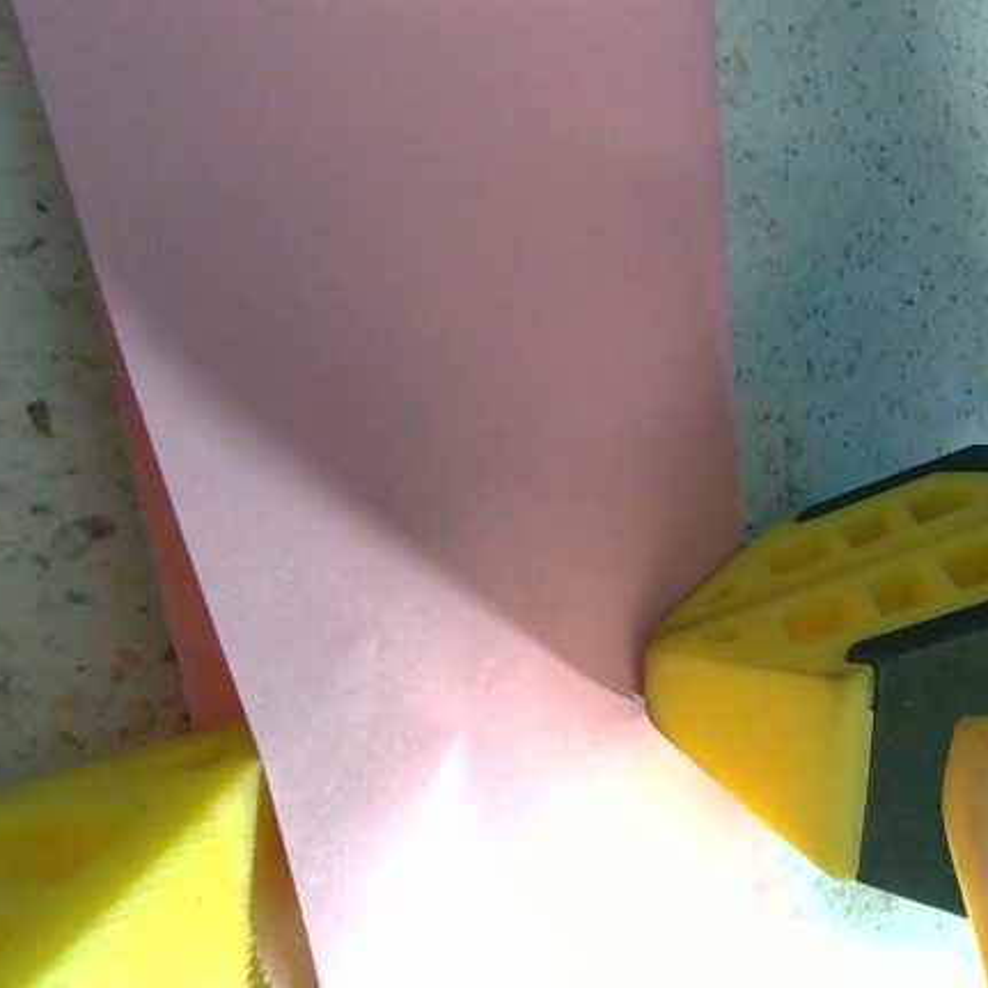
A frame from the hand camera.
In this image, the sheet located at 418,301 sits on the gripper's left.
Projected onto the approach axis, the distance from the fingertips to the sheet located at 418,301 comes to 4.0 cm.
